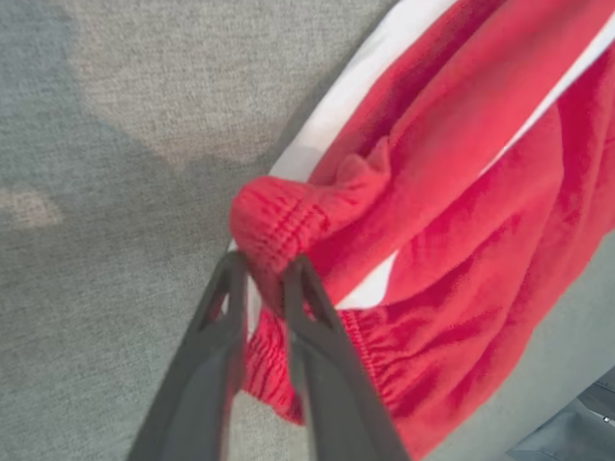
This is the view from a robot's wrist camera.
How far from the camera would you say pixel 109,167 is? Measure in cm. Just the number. 13.1
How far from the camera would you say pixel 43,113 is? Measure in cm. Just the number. 11.7
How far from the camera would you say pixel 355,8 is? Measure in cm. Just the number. 16.8
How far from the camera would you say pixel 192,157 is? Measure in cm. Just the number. 14.5
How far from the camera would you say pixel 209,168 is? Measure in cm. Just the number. 14.9
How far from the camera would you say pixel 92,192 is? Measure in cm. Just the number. 12.9
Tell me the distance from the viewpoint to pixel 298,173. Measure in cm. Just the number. 16.2
